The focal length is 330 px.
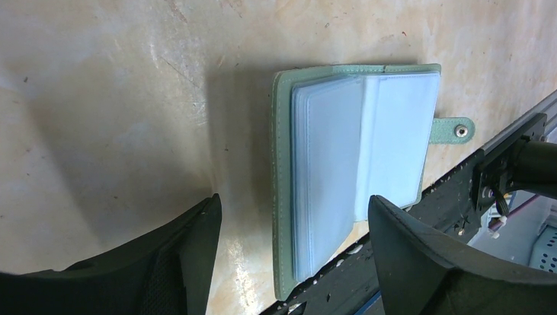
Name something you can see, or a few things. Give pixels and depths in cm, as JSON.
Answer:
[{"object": "card holder", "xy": [361, 154], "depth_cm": 19.6}]

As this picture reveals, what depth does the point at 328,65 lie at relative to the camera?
0.175 metres

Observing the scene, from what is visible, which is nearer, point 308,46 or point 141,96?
point 141,96

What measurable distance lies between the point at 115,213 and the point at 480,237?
0.432 meters

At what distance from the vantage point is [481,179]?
0.342 metres

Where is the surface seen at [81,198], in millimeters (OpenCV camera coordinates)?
(-70, 15, 120)

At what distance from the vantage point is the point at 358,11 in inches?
7.02

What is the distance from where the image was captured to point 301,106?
0.445 ft

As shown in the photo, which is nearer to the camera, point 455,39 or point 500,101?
point 455,39

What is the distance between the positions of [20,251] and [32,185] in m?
0.023

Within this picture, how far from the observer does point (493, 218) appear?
1.356ft

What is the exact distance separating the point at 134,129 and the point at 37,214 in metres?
0.042

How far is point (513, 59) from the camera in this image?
0.332 m

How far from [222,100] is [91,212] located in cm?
6.6

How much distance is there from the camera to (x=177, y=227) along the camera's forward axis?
105 millimetres

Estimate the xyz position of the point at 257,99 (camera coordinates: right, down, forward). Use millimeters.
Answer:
(-9, -27, 154)

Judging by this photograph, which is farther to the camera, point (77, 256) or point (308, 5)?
point (308, 5)

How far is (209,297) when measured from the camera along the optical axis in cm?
16.9
